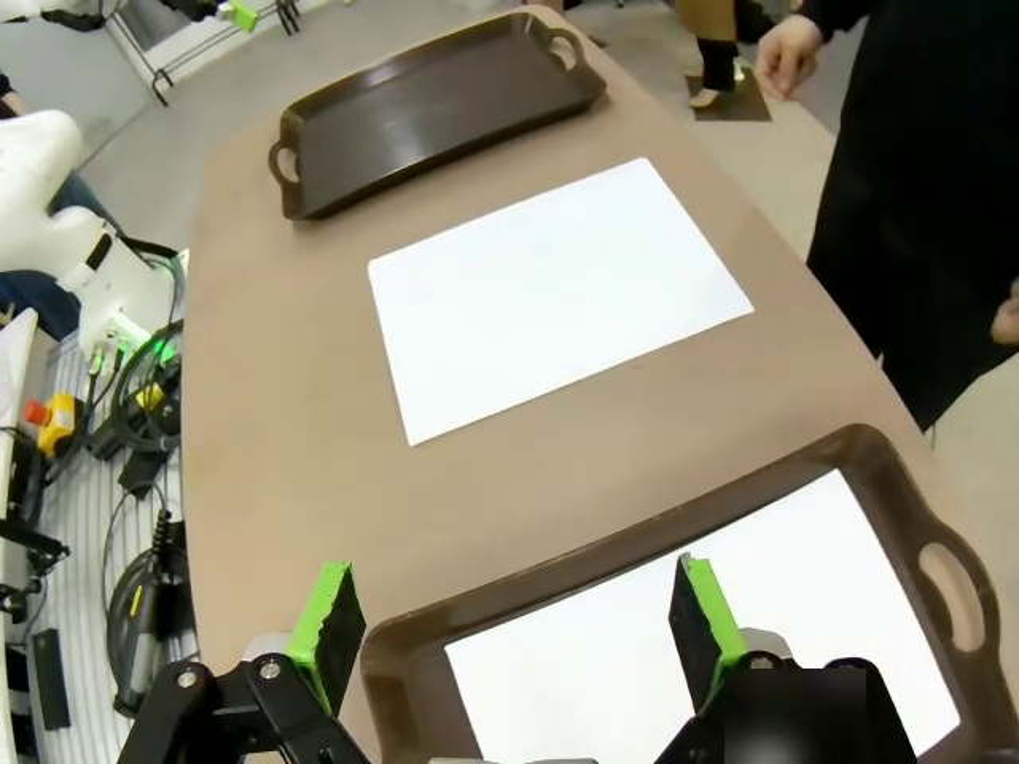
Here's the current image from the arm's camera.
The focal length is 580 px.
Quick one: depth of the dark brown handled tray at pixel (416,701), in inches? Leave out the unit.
13.9
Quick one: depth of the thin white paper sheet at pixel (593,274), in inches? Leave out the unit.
19.2
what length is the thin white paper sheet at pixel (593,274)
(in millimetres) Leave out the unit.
298
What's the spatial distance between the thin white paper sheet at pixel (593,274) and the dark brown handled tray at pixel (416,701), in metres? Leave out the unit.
0.367
